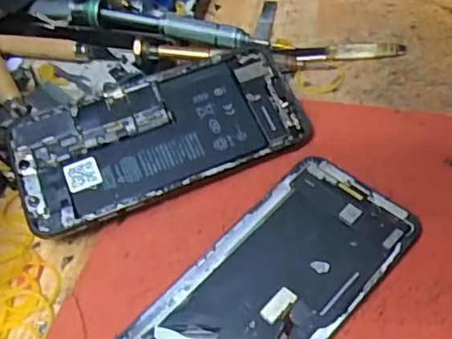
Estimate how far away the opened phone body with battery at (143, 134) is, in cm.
27.7
